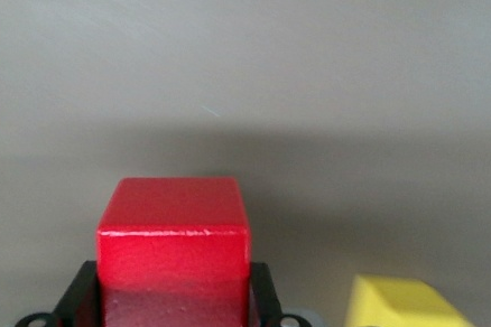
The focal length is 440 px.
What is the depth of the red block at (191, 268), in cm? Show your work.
Actual size ≈ 5.1 cm
Edges: (98, 268), (249, 268)
Apparent size = 249 - 98 = 151 px
Distance from the camera = focal length × actual size / apparent size = 440 × 5.1 / 151 = 14.9 cm
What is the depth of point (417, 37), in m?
0.283
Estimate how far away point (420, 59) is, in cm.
28.5
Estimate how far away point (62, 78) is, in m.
0.281
